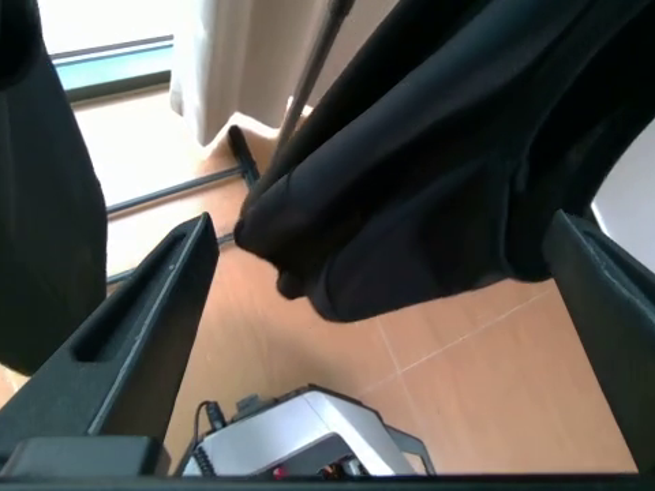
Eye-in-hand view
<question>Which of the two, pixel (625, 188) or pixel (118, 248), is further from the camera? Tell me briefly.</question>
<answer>Farther: pixel (625, 188)</answer>
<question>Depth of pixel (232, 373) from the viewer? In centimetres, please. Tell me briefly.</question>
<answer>Roughly 108.9 cm.</answer>
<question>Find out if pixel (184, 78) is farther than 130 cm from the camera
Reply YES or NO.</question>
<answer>NO.</answer>
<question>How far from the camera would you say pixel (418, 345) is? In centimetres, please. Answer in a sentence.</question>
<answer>It's about 124.4 cm away.</answer>
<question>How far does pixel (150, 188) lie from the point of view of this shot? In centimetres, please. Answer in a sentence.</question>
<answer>I'd say 114.3 cm.</answer>
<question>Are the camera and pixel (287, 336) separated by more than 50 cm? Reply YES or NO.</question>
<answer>YES.</answer>
